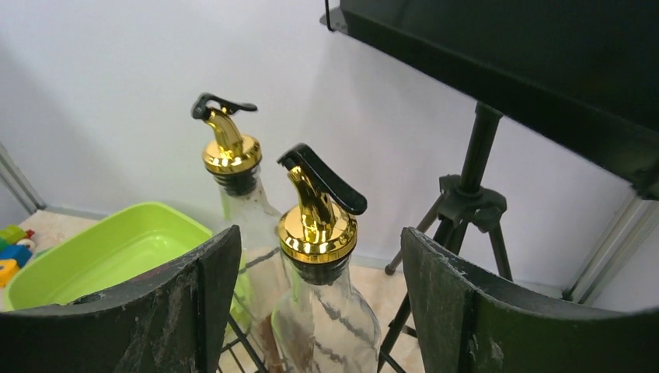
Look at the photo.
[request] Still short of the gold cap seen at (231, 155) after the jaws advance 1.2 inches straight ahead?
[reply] yes
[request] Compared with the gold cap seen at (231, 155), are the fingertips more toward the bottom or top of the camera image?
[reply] bottom
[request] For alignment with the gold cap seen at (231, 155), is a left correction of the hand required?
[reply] yes
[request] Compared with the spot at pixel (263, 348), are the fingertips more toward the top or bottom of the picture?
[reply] top
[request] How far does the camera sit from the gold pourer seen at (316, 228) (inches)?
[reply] roughly 5.3 inches
